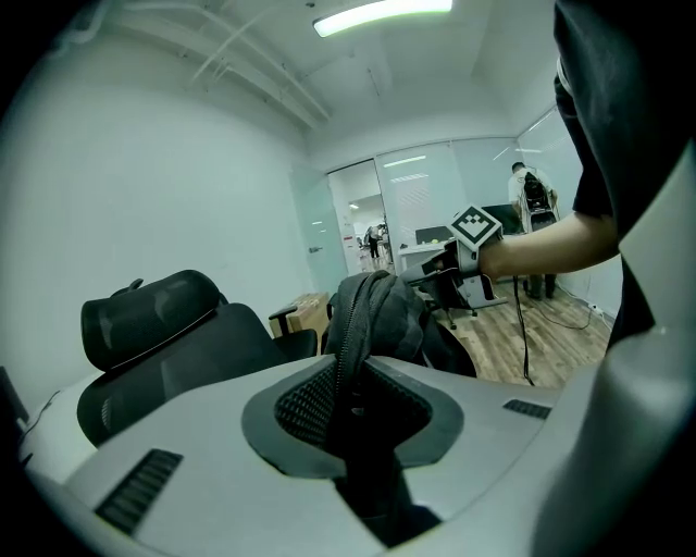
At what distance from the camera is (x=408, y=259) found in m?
2.466

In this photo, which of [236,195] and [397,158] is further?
[397,158]

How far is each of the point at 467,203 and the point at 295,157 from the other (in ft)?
10.199

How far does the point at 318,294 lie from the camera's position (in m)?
2.283

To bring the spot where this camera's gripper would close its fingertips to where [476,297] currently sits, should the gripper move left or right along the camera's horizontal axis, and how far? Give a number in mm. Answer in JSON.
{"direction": "right", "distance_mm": 198}

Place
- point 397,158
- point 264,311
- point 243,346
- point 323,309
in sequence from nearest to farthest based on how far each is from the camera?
point 243,346
point 264,311
point 323,309
point 397,158

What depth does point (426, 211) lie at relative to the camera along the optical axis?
2.589 meters

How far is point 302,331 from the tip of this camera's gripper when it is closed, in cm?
129.9

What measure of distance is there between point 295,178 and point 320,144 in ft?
4.107

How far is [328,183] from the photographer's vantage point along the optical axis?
306.2 cm

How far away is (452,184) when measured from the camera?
2314mm

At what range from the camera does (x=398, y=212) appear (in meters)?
2.762

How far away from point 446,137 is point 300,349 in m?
3.793

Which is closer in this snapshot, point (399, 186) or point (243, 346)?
point (243, 346)

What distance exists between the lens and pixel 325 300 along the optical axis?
7.245ft

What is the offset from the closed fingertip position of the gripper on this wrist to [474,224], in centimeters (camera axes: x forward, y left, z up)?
(11.2, -19.9, 14.0)

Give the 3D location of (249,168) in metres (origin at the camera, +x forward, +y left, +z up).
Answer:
(1.593, 1.191, 1.329)

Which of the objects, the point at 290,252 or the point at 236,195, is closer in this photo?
the point at 236,195

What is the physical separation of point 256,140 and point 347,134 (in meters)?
1.862

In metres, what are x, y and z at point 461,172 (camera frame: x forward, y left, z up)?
(2.200, -1.957, 1.813)

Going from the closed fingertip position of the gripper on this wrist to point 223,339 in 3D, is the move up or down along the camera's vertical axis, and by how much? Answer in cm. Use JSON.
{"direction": "down", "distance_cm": 11.2}

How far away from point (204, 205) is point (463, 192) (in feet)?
11.659

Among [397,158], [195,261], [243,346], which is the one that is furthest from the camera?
[397,158]

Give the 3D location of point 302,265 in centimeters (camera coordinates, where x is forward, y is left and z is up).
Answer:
(244.5, 68.8, 17.6)

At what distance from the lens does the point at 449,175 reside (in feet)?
7.531

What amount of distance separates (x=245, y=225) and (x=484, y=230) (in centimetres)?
194.1

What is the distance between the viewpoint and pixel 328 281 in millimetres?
2993
